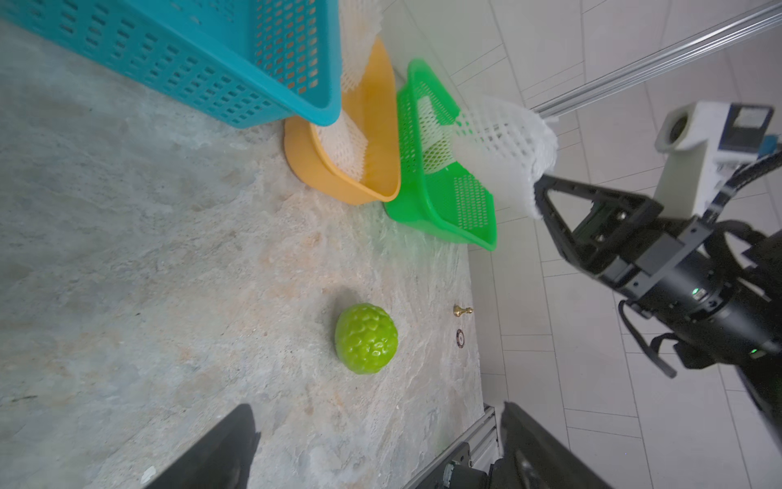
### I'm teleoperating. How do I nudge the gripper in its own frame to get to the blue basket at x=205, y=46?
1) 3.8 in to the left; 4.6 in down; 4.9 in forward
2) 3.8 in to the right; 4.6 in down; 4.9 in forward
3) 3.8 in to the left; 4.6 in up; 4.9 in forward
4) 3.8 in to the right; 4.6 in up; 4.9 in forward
3

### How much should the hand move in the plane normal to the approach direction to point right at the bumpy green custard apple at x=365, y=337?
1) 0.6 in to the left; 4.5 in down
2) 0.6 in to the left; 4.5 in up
1

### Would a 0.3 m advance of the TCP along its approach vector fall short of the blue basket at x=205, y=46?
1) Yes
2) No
2

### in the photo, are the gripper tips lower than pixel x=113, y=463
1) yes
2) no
2

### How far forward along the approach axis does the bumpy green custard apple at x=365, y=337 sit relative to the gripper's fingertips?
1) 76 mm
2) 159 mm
2

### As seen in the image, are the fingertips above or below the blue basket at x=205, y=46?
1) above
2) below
2

